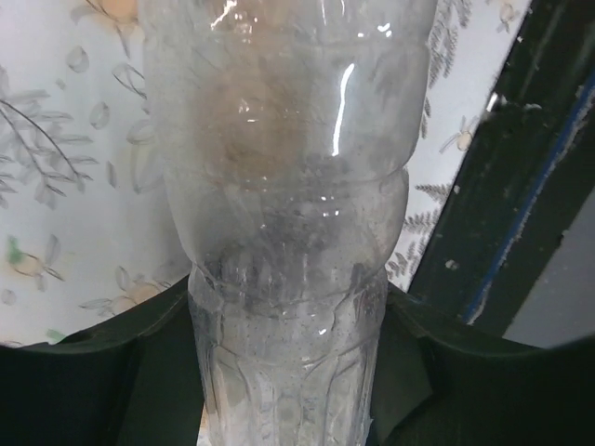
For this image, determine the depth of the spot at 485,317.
Around 261 mm.

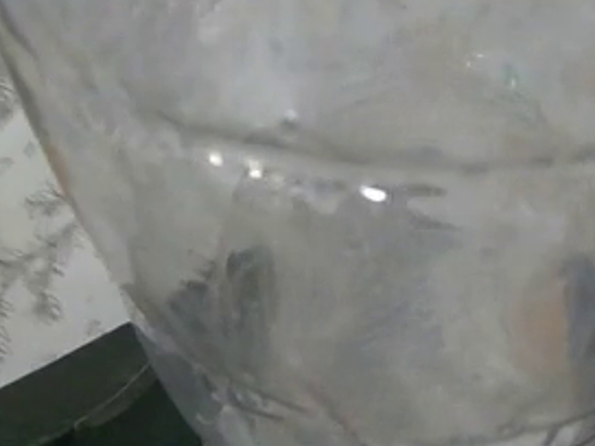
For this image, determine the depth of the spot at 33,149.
Around 278 mm.

